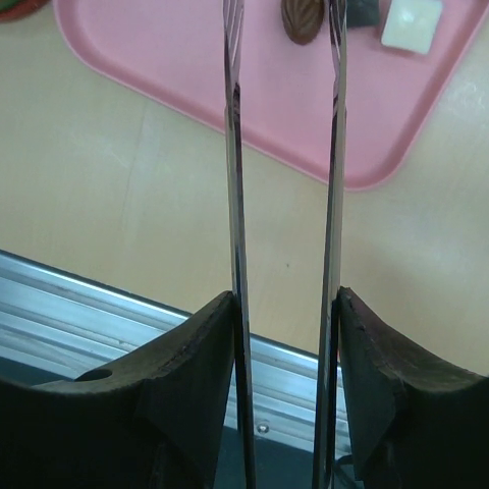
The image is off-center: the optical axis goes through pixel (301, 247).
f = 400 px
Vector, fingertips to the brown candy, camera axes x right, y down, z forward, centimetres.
0.6, -14.4, 6.6

